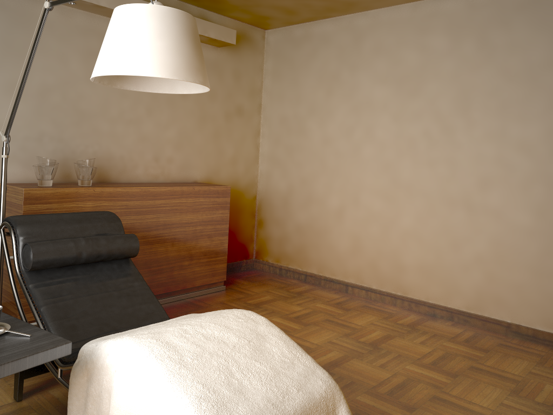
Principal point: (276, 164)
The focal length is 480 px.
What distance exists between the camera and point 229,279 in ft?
14.6

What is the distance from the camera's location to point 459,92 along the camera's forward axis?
3596 millimetres

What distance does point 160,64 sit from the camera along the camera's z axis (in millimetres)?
1657

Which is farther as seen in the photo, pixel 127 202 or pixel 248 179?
pixel 248 179

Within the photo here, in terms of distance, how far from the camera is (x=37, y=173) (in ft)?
9.95

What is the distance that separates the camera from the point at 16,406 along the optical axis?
2.11 metres

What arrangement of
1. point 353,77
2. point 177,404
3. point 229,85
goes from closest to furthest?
point 177,404
point 353,77
point 229,85

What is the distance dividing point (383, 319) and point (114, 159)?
7.85 feet

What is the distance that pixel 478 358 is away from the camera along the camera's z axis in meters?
2.90

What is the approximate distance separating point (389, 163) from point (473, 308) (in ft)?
4.18

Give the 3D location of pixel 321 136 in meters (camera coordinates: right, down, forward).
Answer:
(0.42, -0.26, 4.44)

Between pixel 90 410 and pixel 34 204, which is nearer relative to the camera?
pixel 90 410

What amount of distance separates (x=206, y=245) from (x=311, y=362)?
2270mm

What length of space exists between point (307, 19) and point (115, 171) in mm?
2222

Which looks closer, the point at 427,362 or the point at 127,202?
the point at 427,362

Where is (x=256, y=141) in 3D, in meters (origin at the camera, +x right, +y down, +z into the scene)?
(-0.21, -0.24, 4.92)

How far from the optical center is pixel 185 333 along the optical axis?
1708mm

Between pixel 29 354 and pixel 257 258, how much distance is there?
3.56 m

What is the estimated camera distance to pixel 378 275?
13.2ft

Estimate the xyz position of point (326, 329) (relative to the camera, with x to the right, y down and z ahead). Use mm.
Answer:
(342, 1131, 3264)

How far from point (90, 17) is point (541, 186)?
3.43m

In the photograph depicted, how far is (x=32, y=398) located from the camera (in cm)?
218

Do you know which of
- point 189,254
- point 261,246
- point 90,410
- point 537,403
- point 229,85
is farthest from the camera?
point 261,246
